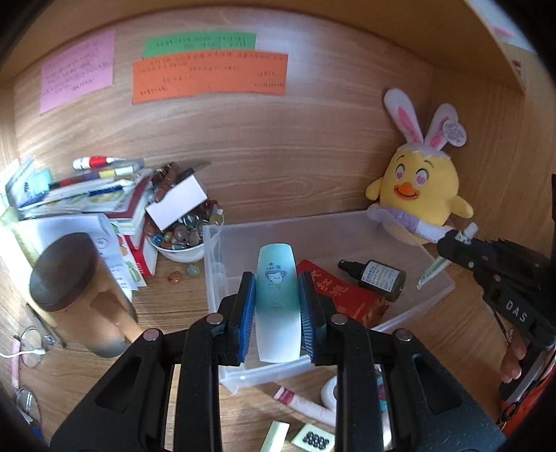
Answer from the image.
How far is the spot at [226, 396] from me, looking through this camera? Give it in mm. Just the number.
148

How far is the spot at [308, 69] from me, looking through this camera? Give it in mm. Just the number.
241

How far is the spot at [152, 158] from me, looking through this camera? Give it in mm. Just the number.
251

How far is the spot at [291, 143] from me, looking through this camera? Give it in mm. Just the number.
307

